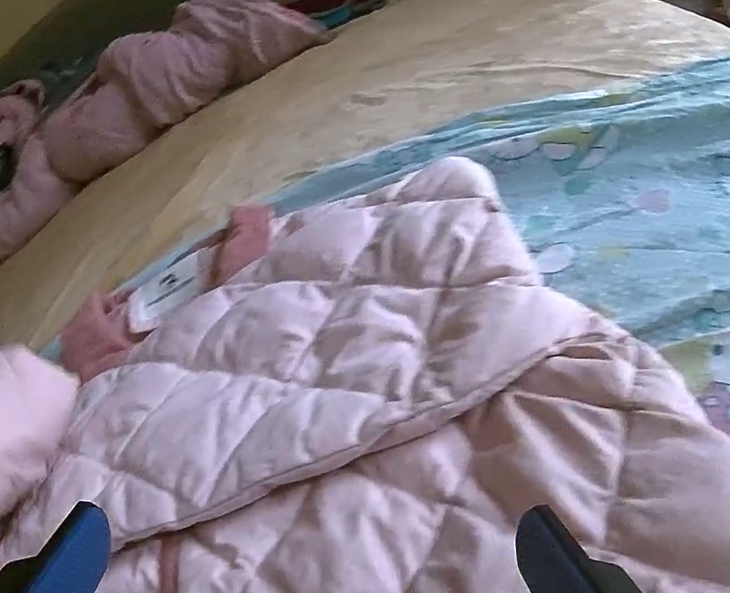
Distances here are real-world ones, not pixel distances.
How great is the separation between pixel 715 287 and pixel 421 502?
0.204 meters

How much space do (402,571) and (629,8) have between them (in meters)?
0.790

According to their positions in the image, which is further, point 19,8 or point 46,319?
point 19,8

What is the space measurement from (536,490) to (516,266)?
0.403ft

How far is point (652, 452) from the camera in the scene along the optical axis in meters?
0.170

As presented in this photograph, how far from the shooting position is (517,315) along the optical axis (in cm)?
23.6

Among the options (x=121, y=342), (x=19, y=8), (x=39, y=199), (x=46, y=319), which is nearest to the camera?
(x=121, y=342)

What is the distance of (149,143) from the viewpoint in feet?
3.986

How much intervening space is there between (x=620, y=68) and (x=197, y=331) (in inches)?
20.11

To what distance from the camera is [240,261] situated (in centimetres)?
39.8

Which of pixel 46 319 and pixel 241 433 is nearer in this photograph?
pixel 241 433

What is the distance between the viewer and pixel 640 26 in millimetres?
539

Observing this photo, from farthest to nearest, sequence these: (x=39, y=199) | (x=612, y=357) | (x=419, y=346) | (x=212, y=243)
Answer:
1. (x=39, y=199)
2. (x=212, y=243)
3. (x=419, y=346)
4. (x=612, y=357)

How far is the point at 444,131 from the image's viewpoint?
0.478 metres

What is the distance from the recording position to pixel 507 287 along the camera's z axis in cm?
24.8

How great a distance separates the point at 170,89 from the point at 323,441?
1152mm

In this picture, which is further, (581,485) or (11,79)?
(11,79)

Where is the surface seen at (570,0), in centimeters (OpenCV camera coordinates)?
(35.1, -50.7, 70.3)

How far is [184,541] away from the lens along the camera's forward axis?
237mm

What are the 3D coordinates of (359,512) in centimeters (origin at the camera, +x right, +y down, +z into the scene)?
(-0.1, 9.5, 21.0)

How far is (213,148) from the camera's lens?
833 mm

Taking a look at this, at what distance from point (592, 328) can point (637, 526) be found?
104mm

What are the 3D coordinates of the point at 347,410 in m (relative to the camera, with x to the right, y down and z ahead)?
(-0.008, 0.054, 0.238)
